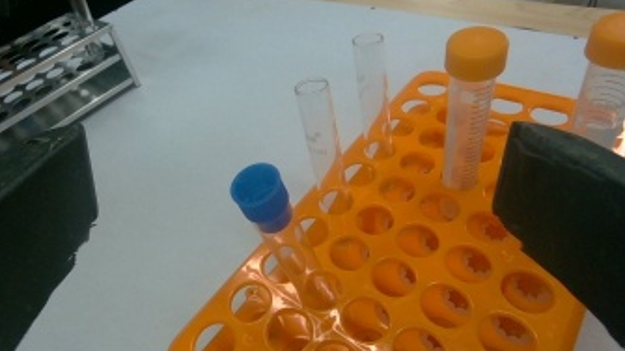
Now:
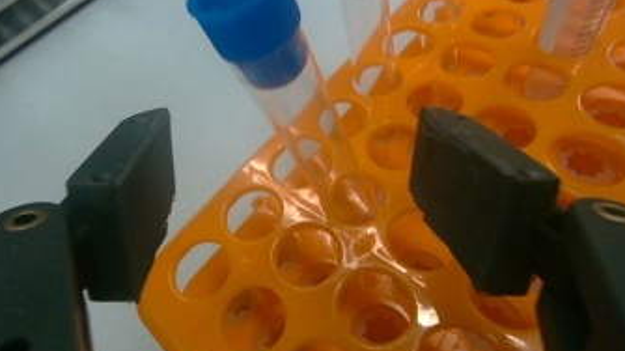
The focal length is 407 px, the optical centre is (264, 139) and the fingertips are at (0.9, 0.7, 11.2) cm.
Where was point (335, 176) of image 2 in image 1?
[308, 272]
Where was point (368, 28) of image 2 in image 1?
[328, 167]
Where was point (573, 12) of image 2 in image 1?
[459, 160]
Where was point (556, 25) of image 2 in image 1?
[450, 169]
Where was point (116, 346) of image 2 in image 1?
out of view
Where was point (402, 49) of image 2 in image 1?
[351, 177]
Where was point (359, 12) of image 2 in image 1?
[321, 162]
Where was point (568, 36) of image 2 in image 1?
[457, 176]
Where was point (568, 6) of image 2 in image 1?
[456, 156]
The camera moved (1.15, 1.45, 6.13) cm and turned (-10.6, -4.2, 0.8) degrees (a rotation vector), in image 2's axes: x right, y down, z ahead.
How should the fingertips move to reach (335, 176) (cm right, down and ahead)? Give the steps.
Match in image 1: (308, 272)
Lens distortion: small, but the parallax is too slight for a reliable depth
Estimated depth ≈ 10.6 cm
Right of the camera = (x − centre x) × depth ÷ focal length = (335 − 264) × 10.6 ÷ 407 = 1.8 cm
Down from the camera = (y − centre y) × depth ÷ focal length = (176 − 139) × 10.6 ÷ 407 = 1.0 cm
Offset = (right, down, depth) − fingertips = (1.8, 1.0, 10.6) − (0.9, 0.7, 11.2) = (0.9, 0.3, -0.6) cm
If I closed now, would that point be between the fingertips? yes
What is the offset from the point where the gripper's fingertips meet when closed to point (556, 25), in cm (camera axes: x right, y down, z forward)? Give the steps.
Match in image 1: (450, 169)
Lens distortion: small
Corrected for the turn = (450, 169) rotated by (10.6, 4.2, -0.8) degrees = (488, 90)
Parallax in x = 488 − 556 = -68 px
Pixels from centre = 488 − 264 = 224 px
Depth = (focal length × move right − pixels from centre × move ahead) ÷ parallax = (407 × 1.15 − 224 × 6.13) ÷ (-68) = (468.05 − 1373.12) ÷ (-68) = -905.07 ÷ (-68) = 13.3 cm
Right of the camera ≈ 9.7 cm
Down from the camera ≈ -3.8 cm
Offset = (right, down, depth) − fingertips = (9.7, -3.8, 13.3) − (0.9, 0.7, 11.2) = (8.8, -4.5, 2.1) cm
If I closed now, would that point be between the fingertips? no
